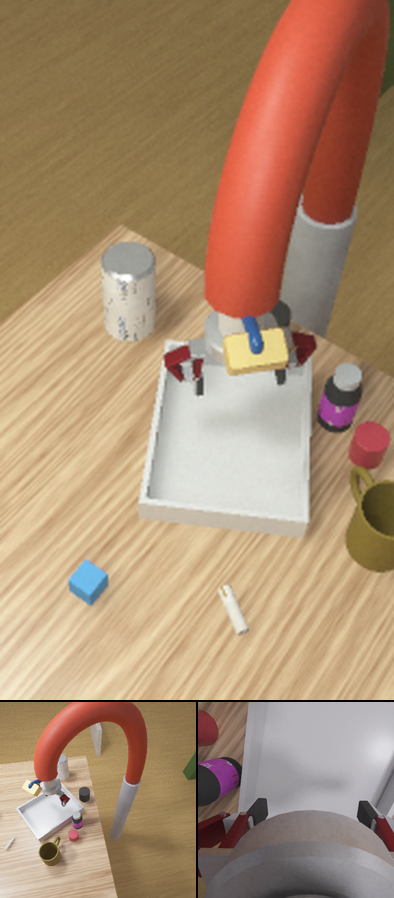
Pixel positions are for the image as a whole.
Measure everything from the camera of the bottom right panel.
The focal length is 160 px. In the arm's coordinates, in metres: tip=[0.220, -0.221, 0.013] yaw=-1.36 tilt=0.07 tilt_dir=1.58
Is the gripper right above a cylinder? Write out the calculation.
Cylinder: pixel (199, 728)
Spot straight below the gripper: (317, 785)
Error right in the image ≈ -0.125 m
Error up in the image ≈ 0.067 m
Image right, in the arm's axes = (cos(yaw), sin(yaw)) = (cos(-1.36), sin(-1.36)) = (0.209, -0.978)
Image up, in the arm's axes = (-sin(yaw), cos(yaw)) = (0.978, 0.209)
Move = error right × image right + error up × image up = -0.125 × (0.209, -0.978) + 0.067 × (0.978, 0.209) = (0.039, 0.136) m
Goal = tip + move = (0.220, -0.221) + (0.039, 0.136) = (0.259, -0.085) m
Length of the move = √(0.039² + 0.136²) = 0.141 m
Lined up (within 0.02 m)? 0.141 ≥ 0.02, so no
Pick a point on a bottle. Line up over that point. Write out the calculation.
Bottle: pixel (210, 780)
Spot straight below the gripper: (317, 785)
Error right in the image ≈ -0.102 m
Error up in the image ≈ 0.019 m
Image right, in the arm's axes = (cos(yaw), sin(yaw)) = (cos(-1.36), sin(-1.36)) = (0.209, -0.978)
Image up, in the arm's axes = (-sin(yaw), cos(yaw)) = (0.978, 0.209)
Move = error right × image right + error up × image up = -0.102 × (0.209, -0.978) + 0.019 × (0.978, 0.209) = (-0.003, 0.104) m
Goal = tip + move = (0.220, -0.221) + (-0.003, 0.104) = (0.217, -0.117) m
Length of the move = √((-0.003)² + 0.104²) = 0.104 m
Lined up already (within 0.02 m)? 0.104 ≥ 0.02, so no
